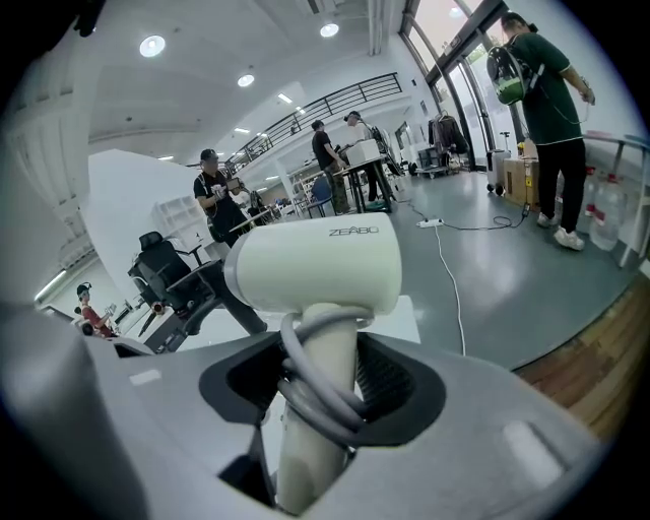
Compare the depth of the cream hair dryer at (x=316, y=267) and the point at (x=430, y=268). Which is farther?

point at (x=430, y=268)

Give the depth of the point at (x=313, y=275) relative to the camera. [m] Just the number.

0.08

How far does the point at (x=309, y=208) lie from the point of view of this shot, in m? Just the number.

2.51

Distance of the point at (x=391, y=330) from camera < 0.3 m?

yes

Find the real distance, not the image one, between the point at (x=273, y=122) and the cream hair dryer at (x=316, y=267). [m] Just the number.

7.57

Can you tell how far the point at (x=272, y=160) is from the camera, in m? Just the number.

5.22

